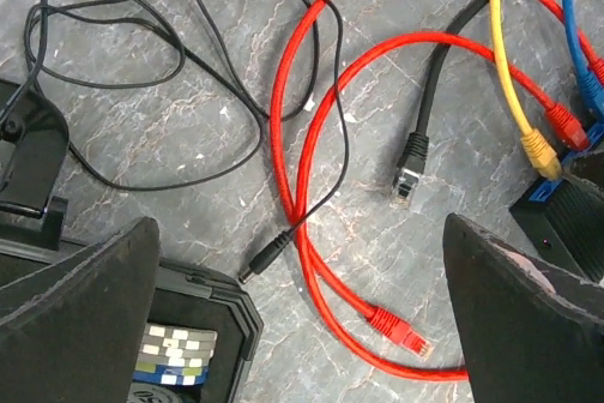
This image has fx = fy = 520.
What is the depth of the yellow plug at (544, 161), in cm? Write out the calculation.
Physical span ≈ 3.5 cm
Edges: (528, 132), (555, 179)
Span in the image = sqrt((555 - 528)^2 + (179 - 132)^2) = 54 px
Distance from the camera = focal length * physical span / span in the image = 520 * 3.5 / 54 = 33.7 cm
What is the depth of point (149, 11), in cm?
25.2
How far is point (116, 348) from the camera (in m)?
0.114
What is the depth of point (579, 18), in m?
0.348
